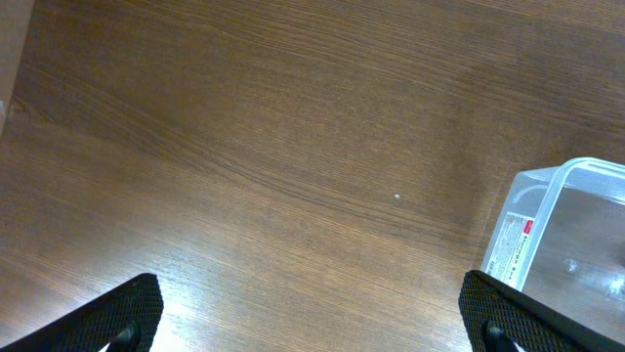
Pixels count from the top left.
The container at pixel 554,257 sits 14.2 in from the gripper's fingertips.
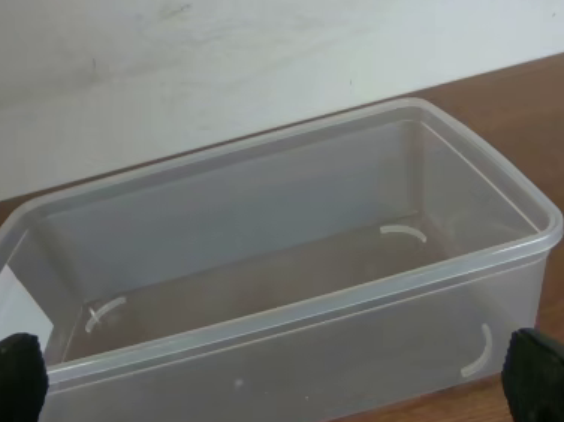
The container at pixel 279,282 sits 11.1 in from the gripper's fingertips.
